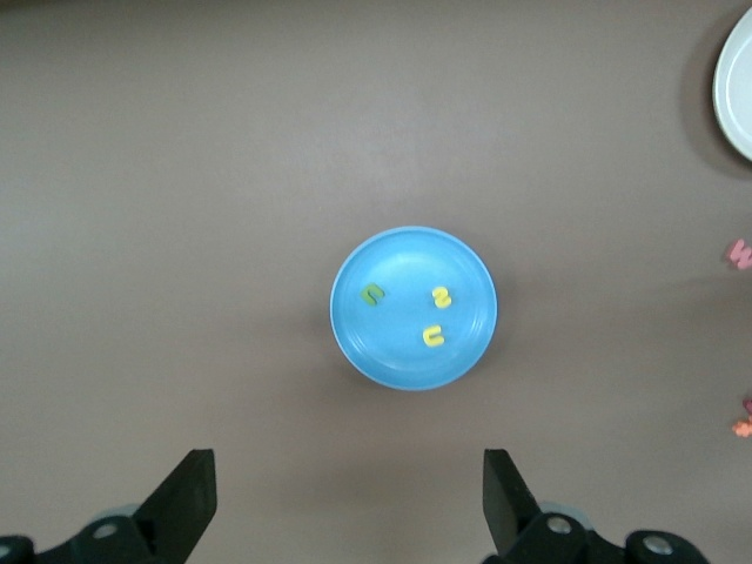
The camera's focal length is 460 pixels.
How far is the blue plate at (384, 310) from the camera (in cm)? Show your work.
Real size ≈ 19.6 cm
Opposite edges: (330, 308), (496, 308)
Size in pixels = 496 - 330 = 166 px
Depth = focal length × real size / size in pixels = 460 × 19.6 / 166 = 54.3 cm
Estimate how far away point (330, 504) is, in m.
0.61
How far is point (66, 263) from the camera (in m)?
0.57
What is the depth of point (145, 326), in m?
0.58
